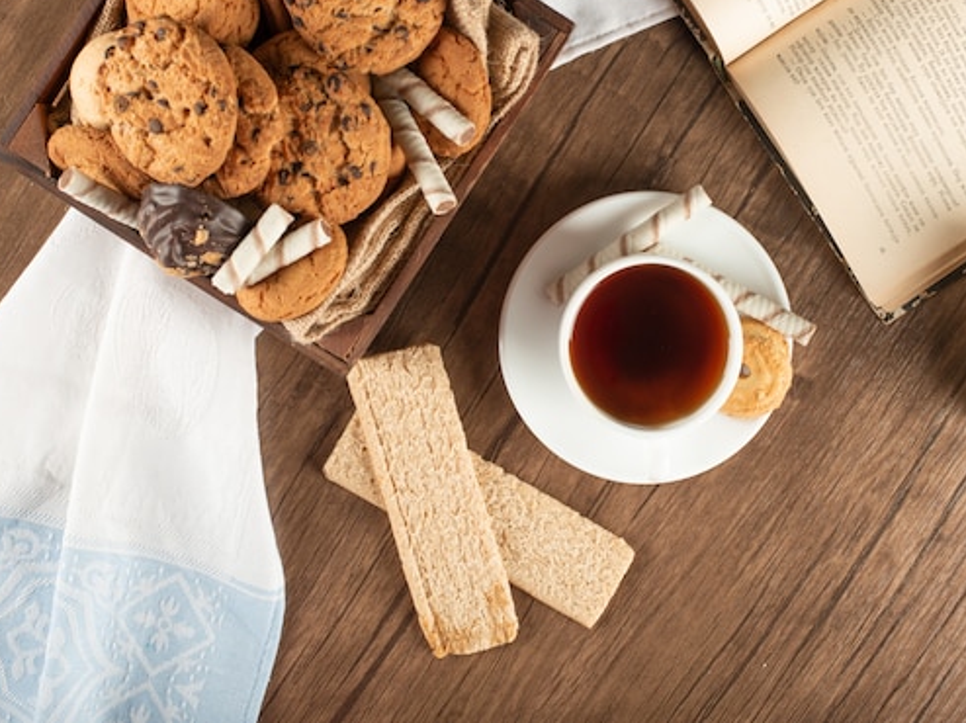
[INFO] camera-to-wooden crate distance: 76 centimetres
[INFO] the white saucer span across: 14 centimetres
[INFO] the rectangular cracker located at 519,532 width estimate: 5 centimetres
[INFO] depth at the crispbread cracker located at 435,501: 83 centimetres
[INFO] the crispbread cracker located at 435,501 real width: 5 centimetres
[INFO] length estimate for the rectangular cracker located at 519,532: 15 centimetres
[INFO] nearest pick (the chocolate chip cookie located at 323,135, the rectangular cracker located at 519,532): The chocolate chip cookie
